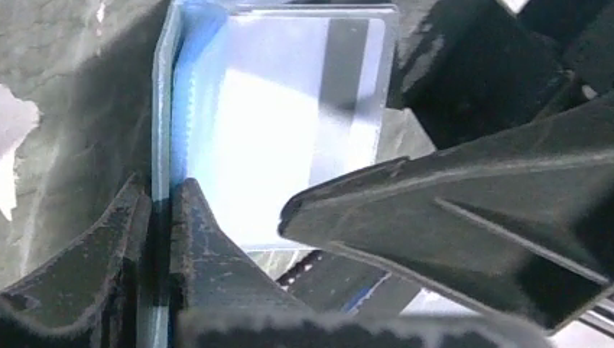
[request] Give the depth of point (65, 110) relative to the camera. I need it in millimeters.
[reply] 161 mm
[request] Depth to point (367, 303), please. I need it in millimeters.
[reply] 419 mm
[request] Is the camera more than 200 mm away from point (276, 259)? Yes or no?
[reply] Yes
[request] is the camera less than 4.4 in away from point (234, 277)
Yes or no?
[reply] Yes
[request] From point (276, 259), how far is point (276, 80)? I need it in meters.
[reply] 0.142 m
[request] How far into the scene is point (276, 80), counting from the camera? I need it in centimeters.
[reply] 17.4 cm
